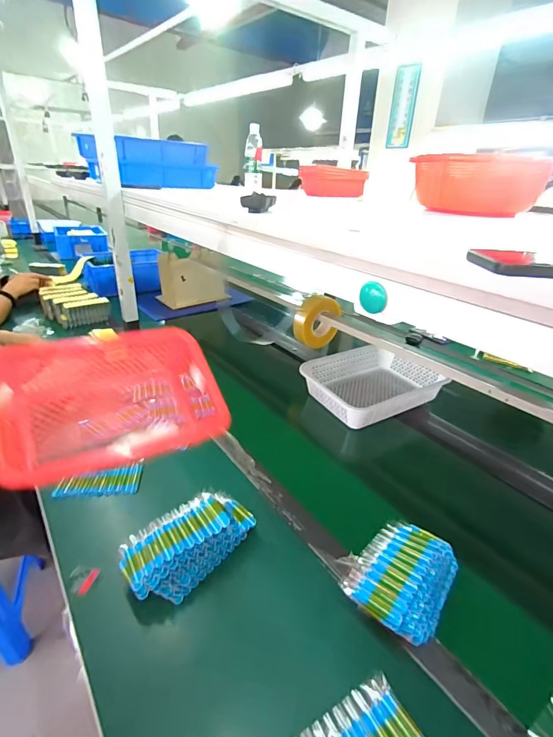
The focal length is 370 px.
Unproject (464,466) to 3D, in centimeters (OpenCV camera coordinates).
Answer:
(43.4, 22.7, 86.4)

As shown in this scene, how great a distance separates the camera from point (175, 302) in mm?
1626

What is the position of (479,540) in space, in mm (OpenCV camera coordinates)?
(455, 387, 841)

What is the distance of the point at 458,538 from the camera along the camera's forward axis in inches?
34.03

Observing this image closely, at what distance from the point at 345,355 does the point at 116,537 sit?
741 mm

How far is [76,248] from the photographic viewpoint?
7.712ft

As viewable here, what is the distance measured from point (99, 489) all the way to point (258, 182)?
1.260m

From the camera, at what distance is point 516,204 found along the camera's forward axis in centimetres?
93.2

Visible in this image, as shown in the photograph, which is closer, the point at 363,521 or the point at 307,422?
the point at 363,521

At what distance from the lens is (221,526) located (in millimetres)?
577

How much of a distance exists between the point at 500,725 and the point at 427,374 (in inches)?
30.92

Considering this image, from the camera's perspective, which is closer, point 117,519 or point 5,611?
point 117,519

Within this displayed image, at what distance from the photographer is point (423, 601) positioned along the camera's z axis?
1.668 ft

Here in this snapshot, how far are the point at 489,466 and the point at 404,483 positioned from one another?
19.4cm

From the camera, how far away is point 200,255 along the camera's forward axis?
1678 mm

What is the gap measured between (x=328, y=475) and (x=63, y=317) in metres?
1.152

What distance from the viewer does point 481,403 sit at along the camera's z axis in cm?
202.3

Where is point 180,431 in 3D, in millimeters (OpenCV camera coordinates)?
(-115, 75, 449)

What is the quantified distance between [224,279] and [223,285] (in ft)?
0.087

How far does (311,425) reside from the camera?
1034 mm

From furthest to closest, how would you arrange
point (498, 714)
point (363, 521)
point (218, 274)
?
point (218, 274) > point (363, 521) > point (498, 714)

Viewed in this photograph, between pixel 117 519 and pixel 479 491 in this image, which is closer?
pixel 117 519

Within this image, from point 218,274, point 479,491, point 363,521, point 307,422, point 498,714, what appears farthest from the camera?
point 218,274
